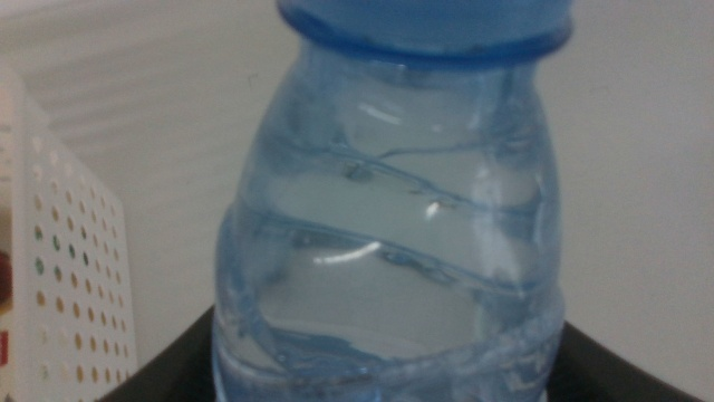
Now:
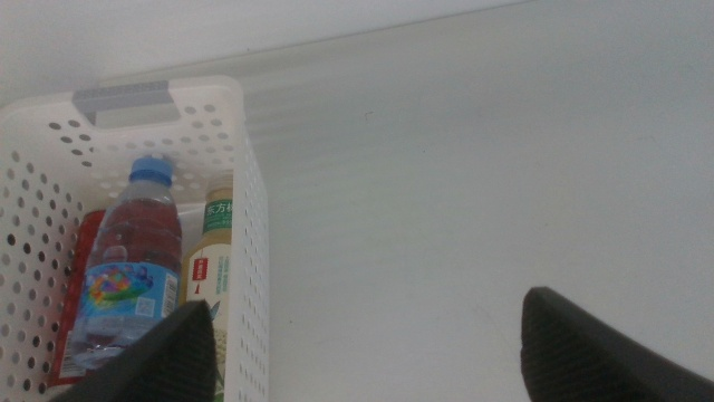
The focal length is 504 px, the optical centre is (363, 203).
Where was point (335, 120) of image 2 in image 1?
[206, 89]
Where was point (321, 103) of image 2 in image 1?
[186, 66]
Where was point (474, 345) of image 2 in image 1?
hidden
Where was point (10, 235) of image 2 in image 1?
out of view
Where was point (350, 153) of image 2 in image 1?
[229, 134]
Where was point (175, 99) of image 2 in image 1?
out of view
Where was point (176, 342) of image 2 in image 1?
on the gripper
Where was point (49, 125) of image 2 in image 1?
out of view
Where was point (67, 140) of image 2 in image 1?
out of view
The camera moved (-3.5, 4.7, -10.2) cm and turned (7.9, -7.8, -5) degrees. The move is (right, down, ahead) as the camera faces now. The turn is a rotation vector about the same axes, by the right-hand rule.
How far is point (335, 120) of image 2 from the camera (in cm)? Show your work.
In image 1: (206, 89)
Lens distortion: small
With the camera's turn undone = (206, 89) rotated by (-7.9, 7.8, 5) degrees = (288, 153)
Parallax in x = 288 - 335 = -47 px
Pixels from centre = 288 - 363 = -75 px
Depth = (focal length × move right - pixels from centre × move ahead) / parallax = (504 × (-3.5) - (-75) × (-10.2)) / (-47) = (-1764 - 765) / (-47) = -2529 / (-47) = 53.8 cm
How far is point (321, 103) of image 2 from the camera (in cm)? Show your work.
In image 1: (186, 66)
Lens distortion: small
With the camera's turn undone = (186, 66) rotated by (-7.9, 7.8, 5) degrees = (273, 131)
Parallax in x = 273 - 321 = -48 px
Pixels from centre = 273 - 363 = -90 px
Depth = (focal length × move right - pixels from centre × move ahead) / parallax = (504 × (-3.5) - (-90) × (-10.2)) / (-48) = (-1764 - 918) / (-48) = -2682 / (-48) = 55.9 cm
